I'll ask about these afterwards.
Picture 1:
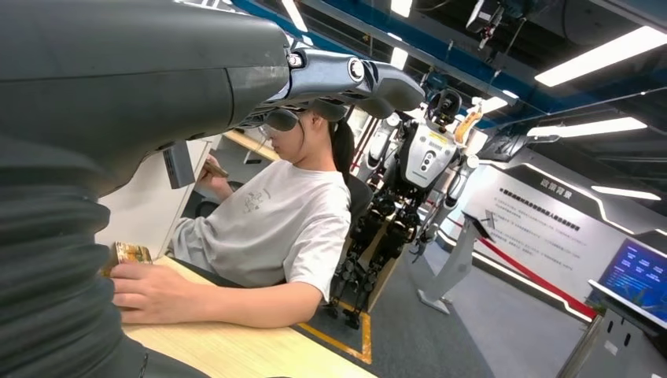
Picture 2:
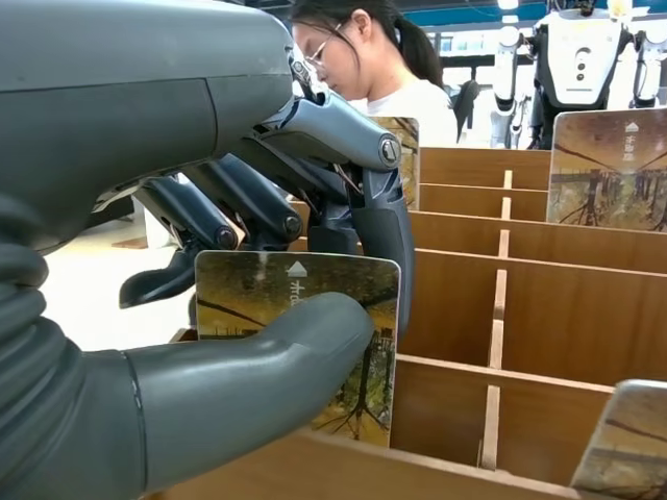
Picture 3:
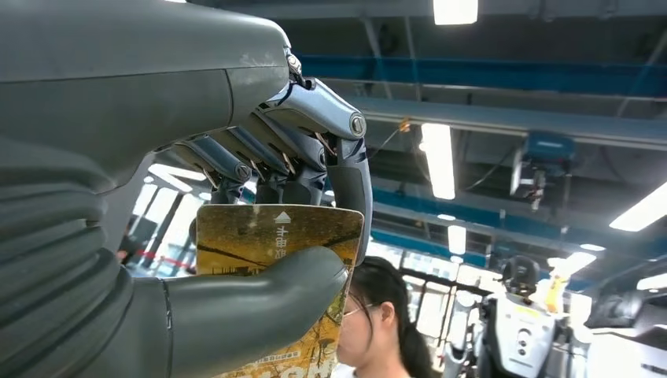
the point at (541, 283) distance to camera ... 170 centimetres
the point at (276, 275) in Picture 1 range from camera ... 78 centimetres
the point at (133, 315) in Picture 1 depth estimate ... 42 centimetres
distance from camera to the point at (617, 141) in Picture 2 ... 16 centimetres
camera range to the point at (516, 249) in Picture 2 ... 18 centimetres
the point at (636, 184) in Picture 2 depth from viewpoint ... 17 centimetres
